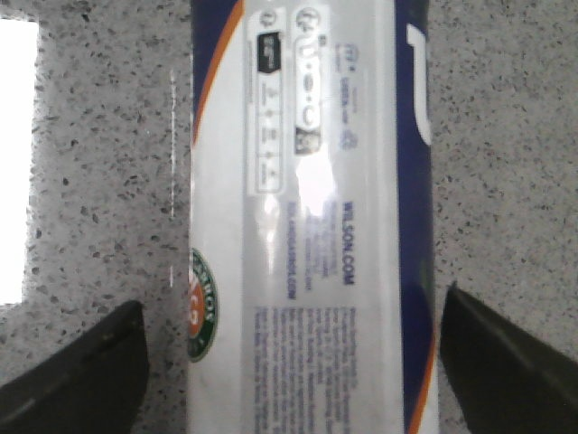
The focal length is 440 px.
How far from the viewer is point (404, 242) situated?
0.274 feet

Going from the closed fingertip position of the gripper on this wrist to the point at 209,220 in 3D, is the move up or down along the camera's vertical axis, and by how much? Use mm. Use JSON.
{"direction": "up", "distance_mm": 29}

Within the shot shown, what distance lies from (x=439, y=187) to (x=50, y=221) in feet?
0.501

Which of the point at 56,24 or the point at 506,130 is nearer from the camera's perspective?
the point at 56,24

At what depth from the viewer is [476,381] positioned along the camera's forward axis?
0.098 m

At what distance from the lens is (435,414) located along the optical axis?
0.091m

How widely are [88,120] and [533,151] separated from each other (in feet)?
0.643

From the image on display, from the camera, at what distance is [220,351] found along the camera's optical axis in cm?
8.1

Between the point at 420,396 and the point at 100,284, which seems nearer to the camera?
the point at 420,396

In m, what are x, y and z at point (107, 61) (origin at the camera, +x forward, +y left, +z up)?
(0.152, 0.061, 0.049)

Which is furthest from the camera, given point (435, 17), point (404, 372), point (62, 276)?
point (435, 17)

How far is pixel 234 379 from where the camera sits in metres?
0.079

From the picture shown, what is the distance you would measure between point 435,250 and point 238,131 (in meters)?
0.138

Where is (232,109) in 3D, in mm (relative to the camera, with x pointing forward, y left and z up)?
(82, 10, 18)

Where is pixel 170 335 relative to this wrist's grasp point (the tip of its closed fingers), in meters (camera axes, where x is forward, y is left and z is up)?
(0.038, 0.043, -0.013)

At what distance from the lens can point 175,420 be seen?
15.3cm

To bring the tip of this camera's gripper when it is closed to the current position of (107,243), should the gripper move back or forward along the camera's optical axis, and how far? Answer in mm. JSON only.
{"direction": "forward", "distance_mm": 33}

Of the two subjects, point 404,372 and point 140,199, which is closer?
point 404,372

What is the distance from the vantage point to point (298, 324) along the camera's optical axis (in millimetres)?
77

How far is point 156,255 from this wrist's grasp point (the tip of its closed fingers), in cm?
6.3

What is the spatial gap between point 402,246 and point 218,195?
0.117ft

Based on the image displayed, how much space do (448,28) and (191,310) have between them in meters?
0.177

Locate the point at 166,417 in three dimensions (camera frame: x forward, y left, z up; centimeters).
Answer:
(15.3, 4.1, -7.2)

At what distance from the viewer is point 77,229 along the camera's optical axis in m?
0.146

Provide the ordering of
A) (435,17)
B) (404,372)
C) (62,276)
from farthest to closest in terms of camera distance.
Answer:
(435,17), (62,276), (404,372)

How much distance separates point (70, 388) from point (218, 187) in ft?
0.143

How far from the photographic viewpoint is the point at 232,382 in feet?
0.261
